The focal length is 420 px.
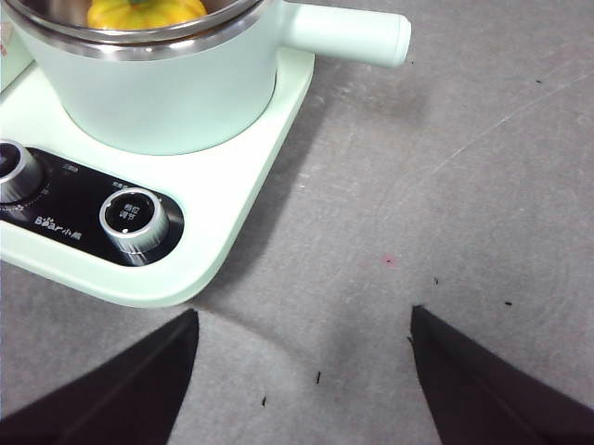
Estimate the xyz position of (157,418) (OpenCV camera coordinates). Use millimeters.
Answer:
(-33, 45, 95)

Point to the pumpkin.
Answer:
(144, 12)

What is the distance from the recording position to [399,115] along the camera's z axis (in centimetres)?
38.5

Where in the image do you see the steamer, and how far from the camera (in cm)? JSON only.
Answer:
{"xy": [168, 93], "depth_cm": 23.0}

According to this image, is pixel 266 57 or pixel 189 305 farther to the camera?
pixel 189 305

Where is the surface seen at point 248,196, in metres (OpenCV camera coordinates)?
(-0.036, -0.016, 0.269)

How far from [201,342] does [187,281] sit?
2.39 inches

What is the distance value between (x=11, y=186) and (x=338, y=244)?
21.2cm

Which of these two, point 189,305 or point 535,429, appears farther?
point 189,305

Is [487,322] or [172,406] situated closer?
[172,406]

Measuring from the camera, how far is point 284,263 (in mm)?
308

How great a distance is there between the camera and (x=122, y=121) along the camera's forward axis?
25.0 cm

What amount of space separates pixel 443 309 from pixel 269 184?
0.163 metres

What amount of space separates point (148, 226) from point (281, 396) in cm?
13.4

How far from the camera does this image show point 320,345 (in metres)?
0.283

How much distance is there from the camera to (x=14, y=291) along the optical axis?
0.281 m

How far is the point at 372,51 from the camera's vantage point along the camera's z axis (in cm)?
26.3

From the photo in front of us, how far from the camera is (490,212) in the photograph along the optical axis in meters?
0.342

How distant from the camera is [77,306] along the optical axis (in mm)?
281
